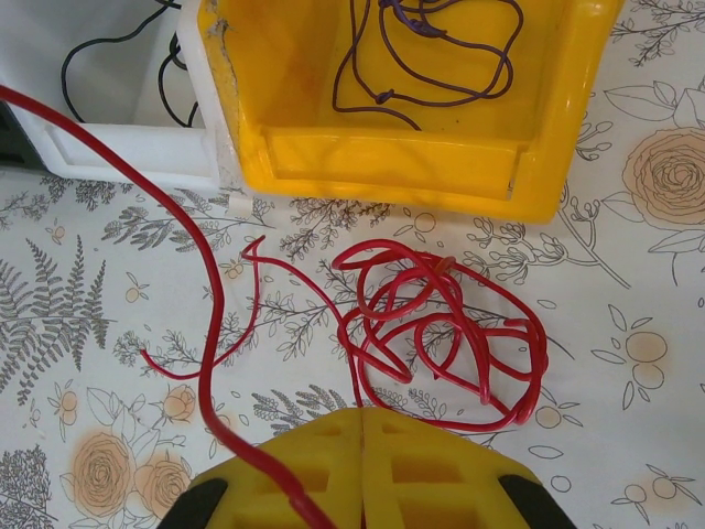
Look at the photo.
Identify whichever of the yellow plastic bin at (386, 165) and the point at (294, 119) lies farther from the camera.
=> the point at (294, 119)
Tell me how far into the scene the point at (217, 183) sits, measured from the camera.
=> 18.4 centimetres
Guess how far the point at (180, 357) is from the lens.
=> 21.3 centimetres
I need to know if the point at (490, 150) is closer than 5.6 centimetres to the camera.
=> no
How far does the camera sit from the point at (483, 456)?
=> 6.8 centimetres
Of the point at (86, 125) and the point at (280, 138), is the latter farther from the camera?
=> no
